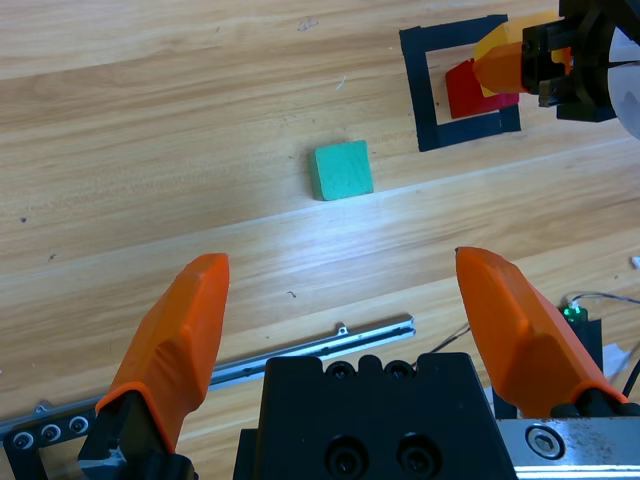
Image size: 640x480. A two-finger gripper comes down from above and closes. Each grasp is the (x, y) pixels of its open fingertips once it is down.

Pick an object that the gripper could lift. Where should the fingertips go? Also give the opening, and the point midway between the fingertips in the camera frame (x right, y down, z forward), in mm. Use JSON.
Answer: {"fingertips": [[298, 179], [372, 166]], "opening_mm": 63, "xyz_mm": [14, -58, 325]}

